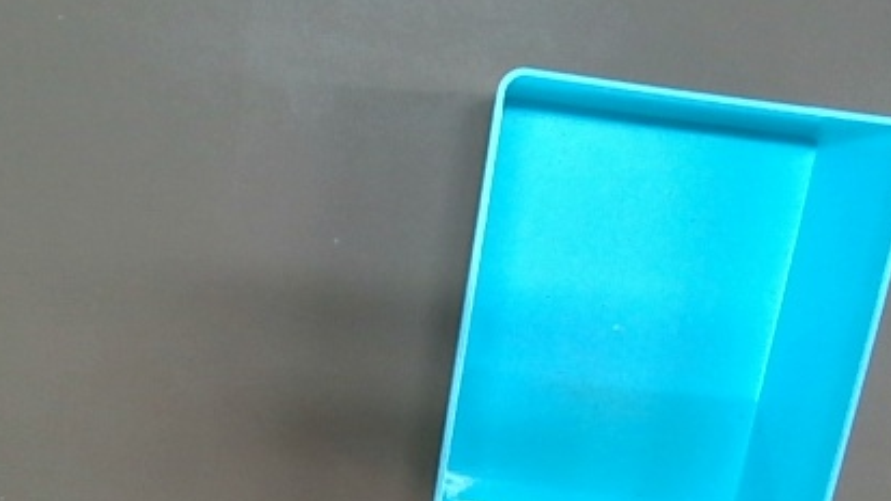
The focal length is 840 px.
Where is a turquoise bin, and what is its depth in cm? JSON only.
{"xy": [682, 262], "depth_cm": 58.1}
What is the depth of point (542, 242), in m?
0.581
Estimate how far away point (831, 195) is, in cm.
53.9
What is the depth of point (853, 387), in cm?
49.5
